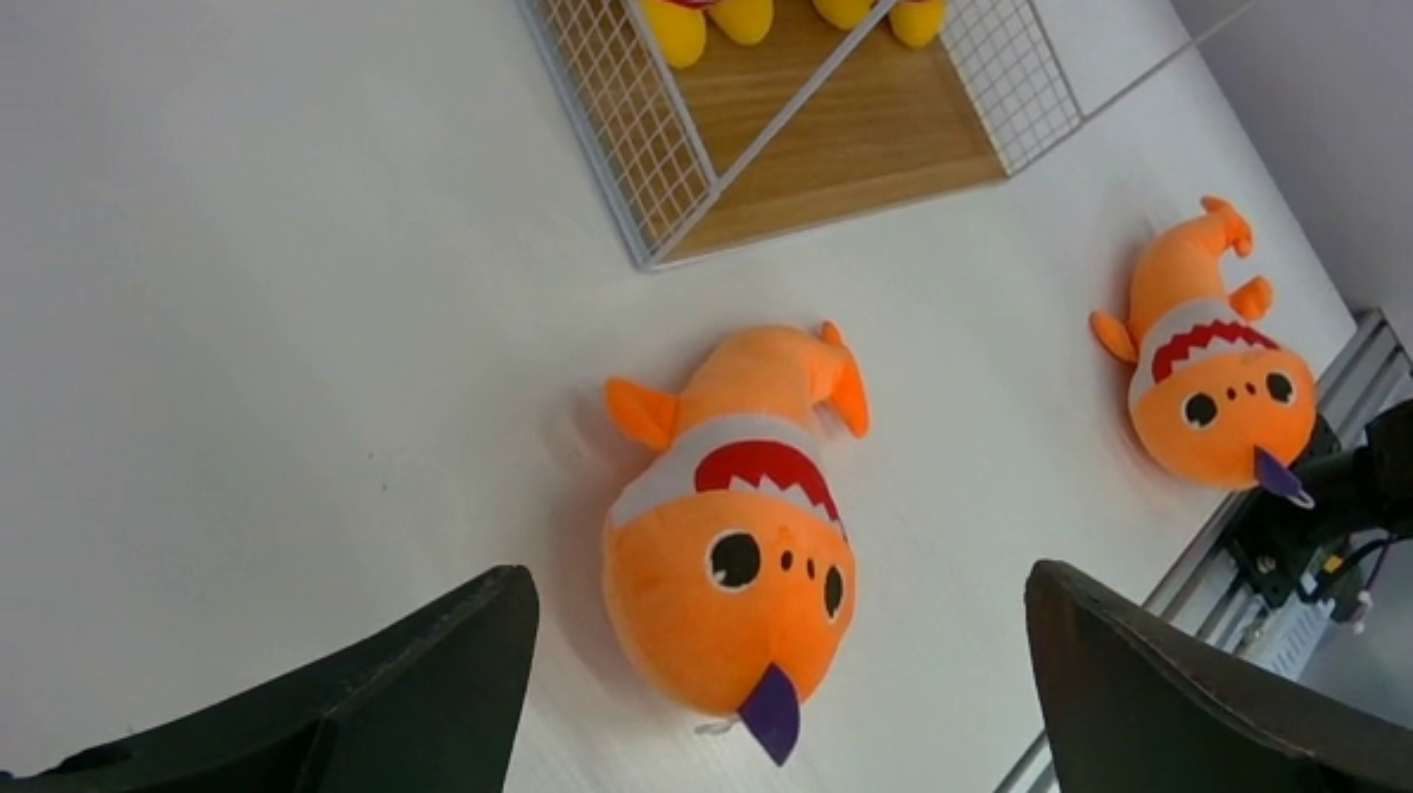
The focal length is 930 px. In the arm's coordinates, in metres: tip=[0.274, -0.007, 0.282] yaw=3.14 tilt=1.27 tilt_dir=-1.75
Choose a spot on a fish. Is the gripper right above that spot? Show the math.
Fish: pixel (725, 552)
Spot straight below the gripper: (457, 716)
Gap right in the picture ~ 0.076 m
Gap up in the picture ~ 0.058 m
Picture right, in the arm's axes = (cos(yaw), sin(yaw)) = (cos(3.14), sin(3.14)) = (-1.000, 0.002)
Picture up, in the arm's axes = (-sin(yaw), cos(yaw)) = (-0.002, -1.000)
Move = gap right * picture right + gap up * picture up = 0.076 * (-1.000, 0.002) + 0.058 * (-0.002, -1.000) = (-0.076, -0.058) m
Goal = tip + move = (0.274, -0.007) + (-0.076, -0.058) = (0.198, -0.065) m
Length of the move = sqrt((-0.076)**2 + (-0.058)**2) = 0.096 m
Lined up (within 0.02 m)? 0.096 >= 0.02, so no
